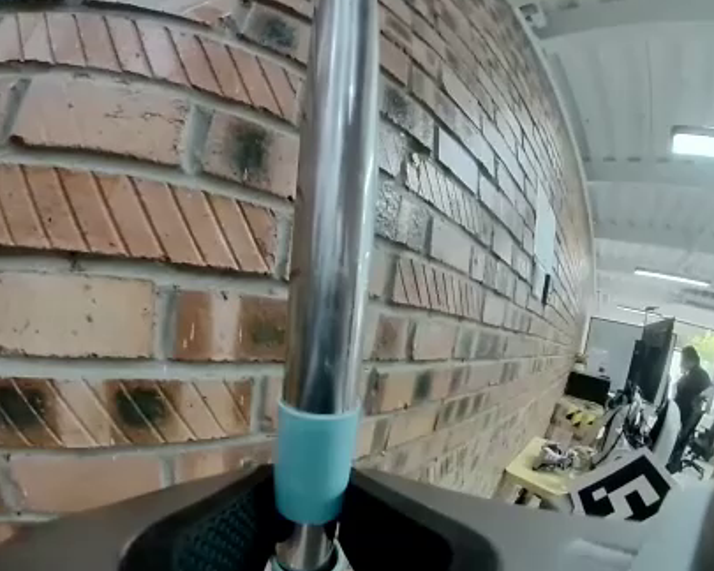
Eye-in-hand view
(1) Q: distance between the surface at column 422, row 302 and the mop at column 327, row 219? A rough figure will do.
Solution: 264 mm
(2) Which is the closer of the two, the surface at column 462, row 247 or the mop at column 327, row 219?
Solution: The mop at column 327, row 219
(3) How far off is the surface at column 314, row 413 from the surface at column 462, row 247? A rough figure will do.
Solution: 364 mm
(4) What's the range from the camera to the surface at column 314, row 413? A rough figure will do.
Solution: 66 mm
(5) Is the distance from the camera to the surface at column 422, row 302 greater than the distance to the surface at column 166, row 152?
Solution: Yes
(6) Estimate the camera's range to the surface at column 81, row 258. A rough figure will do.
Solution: 104 mm
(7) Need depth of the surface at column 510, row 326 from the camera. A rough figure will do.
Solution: 572 mm
